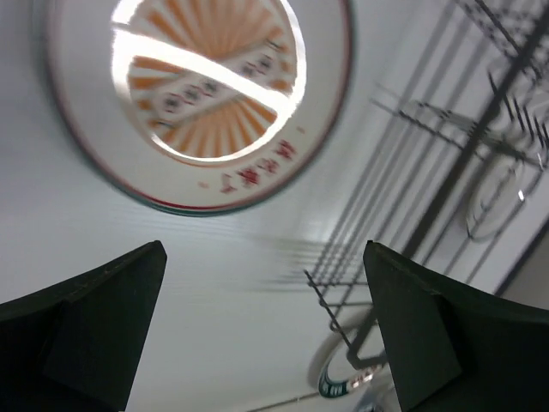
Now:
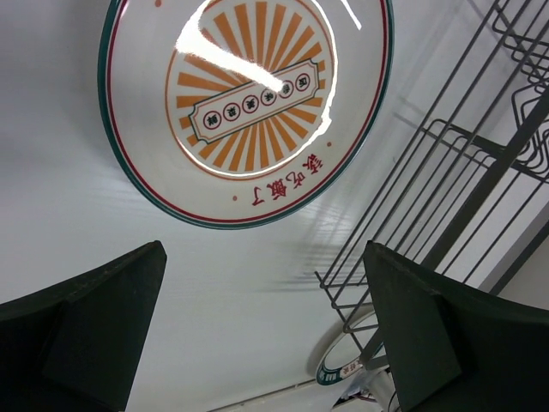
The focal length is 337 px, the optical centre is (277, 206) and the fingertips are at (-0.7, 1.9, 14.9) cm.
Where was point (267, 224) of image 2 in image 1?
[240, 213]
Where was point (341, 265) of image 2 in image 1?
[328, 264]
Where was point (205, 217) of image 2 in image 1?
[171, 203]
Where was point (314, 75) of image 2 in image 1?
[275, 57]
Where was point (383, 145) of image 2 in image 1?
[362, 133]
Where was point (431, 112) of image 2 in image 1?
[407, 96]
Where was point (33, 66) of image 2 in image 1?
out of view
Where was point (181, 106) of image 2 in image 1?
[136, 87]
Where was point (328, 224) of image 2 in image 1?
[311, 219]
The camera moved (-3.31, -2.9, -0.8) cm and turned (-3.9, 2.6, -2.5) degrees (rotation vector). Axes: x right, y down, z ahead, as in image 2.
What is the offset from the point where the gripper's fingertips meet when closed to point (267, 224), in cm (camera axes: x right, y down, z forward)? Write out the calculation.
Match in image 1: (240, 213)
Lens distortion: small
Corrected for the turn = (240, 213) rotated by (3.9, -2.6, 2.5) degrees = (225, 188)
Disparity in x = 225 - 267 = -42 px
Pixels from centre = 225 - 277 = -52 px
Depth = (focal length * move right - pixels from centre * move ahead) / disparity = (337 * (-3.31) - (-52) * (-0.8)) / (-42) = (-1115.47 - 41.6) / (-42) = -1157.07 / (-42) = 27.5 cm
Right of the camera = (x - centre x) * depth / focal length = (267 - 277) * 27.5 / 337 = -0.8 cm
Down from the camera = (y - centre y) * depth / focal length = (224 - 206) * 27.5 / 337 = 1.5 cm
Offset = (right, down, depth) - fingertips = (-0.8, 1.5, 27.5) - (-0.7, 1.9, 14.9) = (-0.1, -0.4, 12.6) cm
If I closed now, would that point be between the fingertips? no
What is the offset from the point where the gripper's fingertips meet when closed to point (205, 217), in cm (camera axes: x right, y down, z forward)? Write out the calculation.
Match in image 1: (171, 203)
Lens distortion: small
Corrected for the turn = (171, 203) rotated by (3.9, -2.6, 2.5) degrees = (154, 175)
Disparity in x = 154 - 205 = -51 px
Pixels from centre = 154 - 277 = -123 px
Depth = (focal length * move right - pixels from centre * move ahead) / disparity = (337 * (-3.31) - (-123) * (-0.8)) / (-51) = (-1115.47 - 98.4) / (-51) = -1213.87 / (-51) = 23.8 cm
Right of the camera = (x - centre x) * depth / focal length = (205 - 277) * 23.8 / 337 = -5.1 cm
Down from the camera = (y - centre y) * depth / focal length = (217 - 206) * 23.8 / 337 = 0.8 cm
Offset = (right, down, depth) - fingertips = (-5.1, 0.8, 23.8) - (-0.7, 1.9, 14.9) = (-4.4, -1.1, 8.9) cm
If I closed now, would that point be between the fingertips? no
